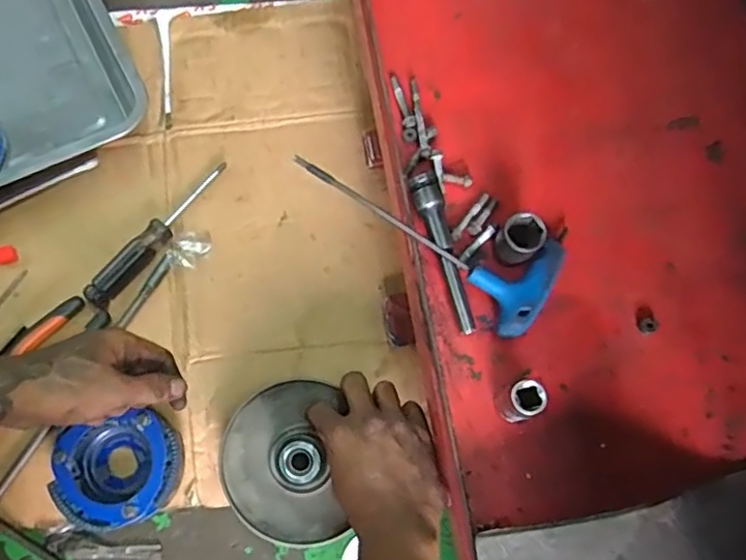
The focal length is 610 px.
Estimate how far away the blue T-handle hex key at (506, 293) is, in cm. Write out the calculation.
Endpoints: (294, 160), (563, 248)
Real size ≈ 20.9 cm
Size in the image = √((563 - 294)² + (248 - 160)²) = 283 px
Distance = focal length × real size / size in the image = 610 × 20.9 / 283 = 45.0 cm
